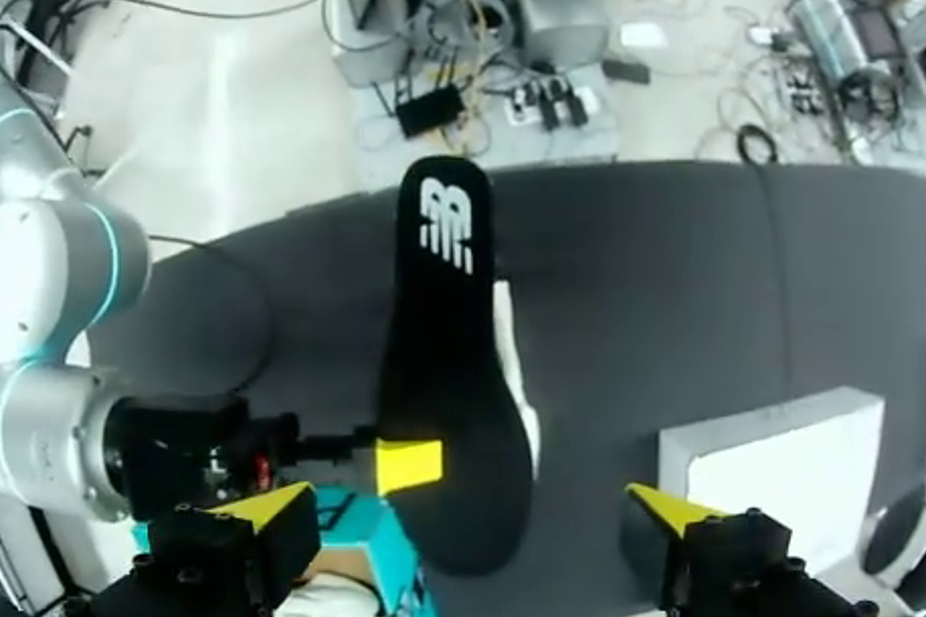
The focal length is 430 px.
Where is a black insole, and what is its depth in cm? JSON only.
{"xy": [441, 391], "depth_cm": 22.7}
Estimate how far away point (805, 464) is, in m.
0.43
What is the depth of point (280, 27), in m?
1.26
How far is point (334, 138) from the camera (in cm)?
129.0
